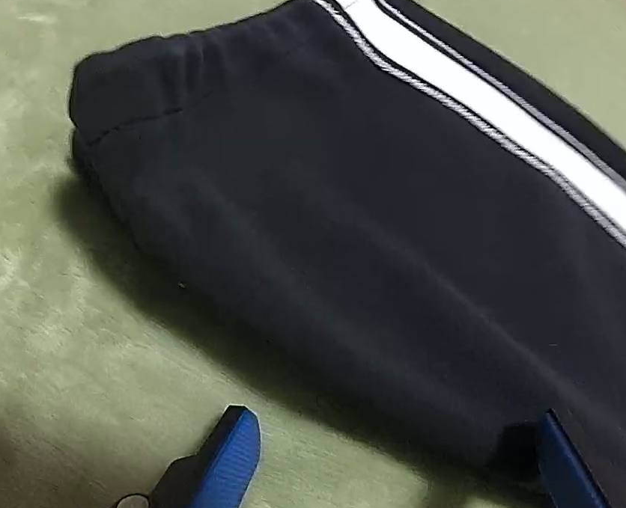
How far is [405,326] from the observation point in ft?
0.420

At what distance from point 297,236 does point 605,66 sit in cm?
48.1

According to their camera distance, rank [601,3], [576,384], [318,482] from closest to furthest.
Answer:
[318,482] → [576,384] → [601,3]

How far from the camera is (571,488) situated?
2.99 inches

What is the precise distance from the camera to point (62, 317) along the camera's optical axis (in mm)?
114

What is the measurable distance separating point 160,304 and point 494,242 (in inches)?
4.80

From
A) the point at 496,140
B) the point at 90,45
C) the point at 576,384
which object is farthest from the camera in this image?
the point at 496,140

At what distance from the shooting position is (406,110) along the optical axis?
0.189 meters

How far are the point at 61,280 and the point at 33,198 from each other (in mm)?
33

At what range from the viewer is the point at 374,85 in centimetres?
19.0

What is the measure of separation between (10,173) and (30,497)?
101mm

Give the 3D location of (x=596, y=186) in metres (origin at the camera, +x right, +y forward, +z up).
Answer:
(0.150, 0.212, 0.040)

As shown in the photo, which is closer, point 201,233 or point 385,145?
point 201,233

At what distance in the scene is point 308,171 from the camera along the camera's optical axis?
0.153 m

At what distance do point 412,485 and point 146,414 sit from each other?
0.077 metres

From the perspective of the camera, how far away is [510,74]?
0.761 feet

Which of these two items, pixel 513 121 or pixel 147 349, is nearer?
pixel 147 349

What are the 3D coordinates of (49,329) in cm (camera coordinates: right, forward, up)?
(-7.4, 11.1, -1.8)

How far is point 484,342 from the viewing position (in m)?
0.130

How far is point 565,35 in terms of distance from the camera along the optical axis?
16.43 inches

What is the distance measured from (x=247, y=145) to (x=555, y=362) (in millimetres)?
132

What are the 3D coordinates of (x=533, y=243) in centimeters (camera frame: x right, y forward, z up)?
(8.9, 17.3, 0.5)

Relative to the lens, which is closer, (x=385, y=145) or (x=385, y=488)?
(x=385, y=488)
